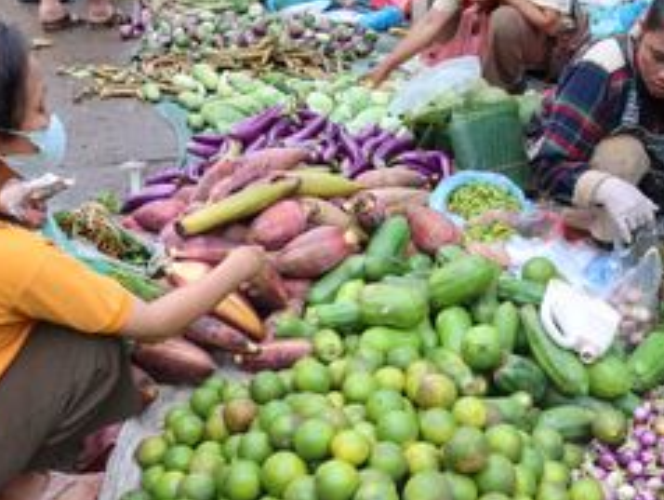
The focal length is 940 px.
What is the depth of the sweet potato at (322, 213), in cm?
340.6
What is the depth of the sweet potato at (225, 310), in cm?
295.9
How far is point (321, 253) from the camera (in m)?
3.158
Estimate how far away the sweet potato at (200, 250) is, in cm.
328.7
